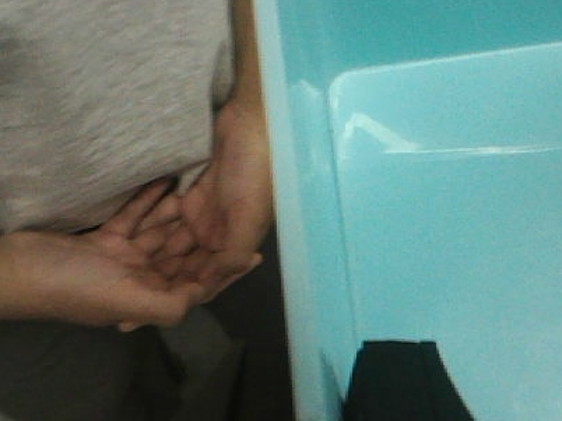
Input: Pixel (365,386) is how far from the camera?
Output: 9.7 cm
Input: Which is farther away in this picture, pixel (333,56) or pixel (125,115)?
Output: pixel (125,115)
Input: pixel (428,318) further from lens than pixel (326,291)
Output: yes
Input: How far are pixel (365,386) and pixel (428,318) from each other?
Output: 10.5 cm
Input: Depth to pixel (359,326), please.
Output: 20.0 cm
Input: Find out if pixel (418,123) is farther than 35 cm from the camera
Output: no
